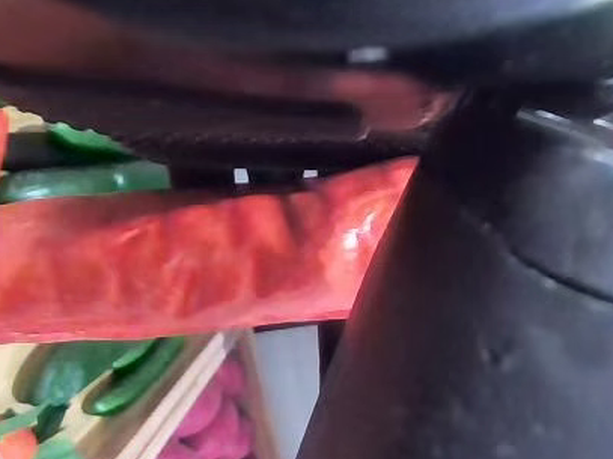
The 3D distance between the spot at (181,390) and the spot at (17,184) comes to 23cm.
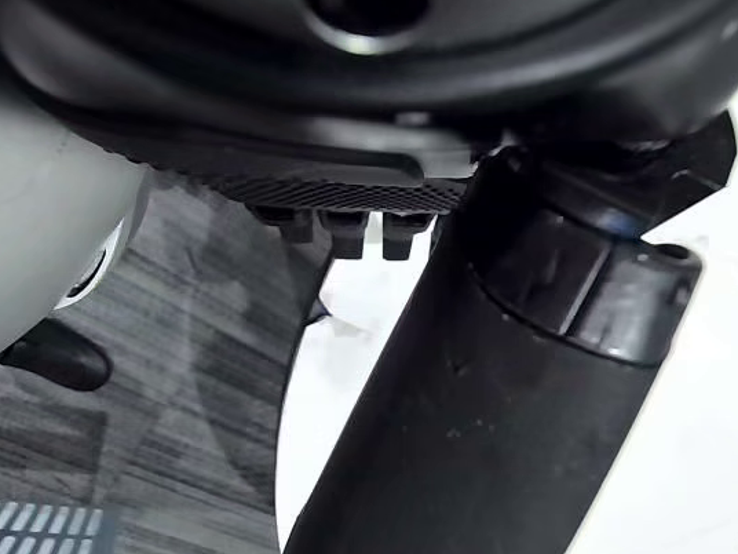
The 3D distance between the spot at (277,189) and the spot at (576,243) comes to 5cm.
